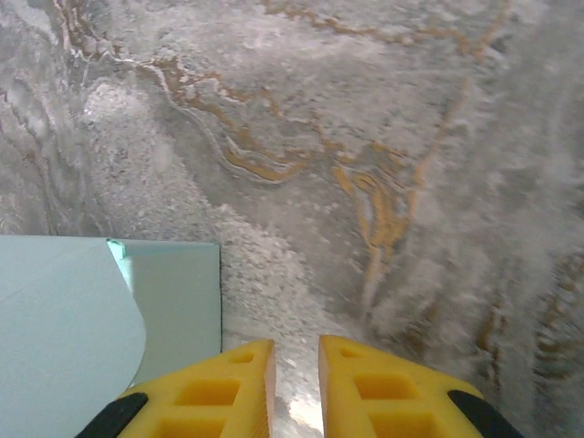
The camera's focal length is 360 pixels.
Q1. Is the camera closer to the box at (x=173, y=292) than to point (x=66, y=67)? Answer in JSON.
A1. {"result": true}

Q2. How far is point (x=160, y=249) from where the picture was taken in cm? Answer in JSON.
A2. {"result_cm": 10.5}

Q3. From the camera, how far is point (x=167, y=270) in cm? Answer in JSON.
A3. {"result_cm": 10.6}

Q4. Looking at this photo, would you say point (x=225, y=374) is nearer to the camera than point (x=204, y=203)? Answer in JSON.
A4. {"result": true}

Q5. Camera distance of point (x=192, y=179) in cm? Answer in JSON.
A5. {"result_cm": 13.9}

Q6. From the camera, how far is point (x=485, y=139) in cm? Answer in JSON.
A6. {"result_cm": 8.7}

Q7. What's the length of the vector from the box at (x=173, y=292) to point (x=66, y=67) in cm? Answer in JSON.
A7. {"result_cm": 15.2}

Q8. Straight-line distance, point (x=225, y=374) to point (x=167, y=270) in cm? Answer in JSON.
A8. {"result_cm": 4.5}

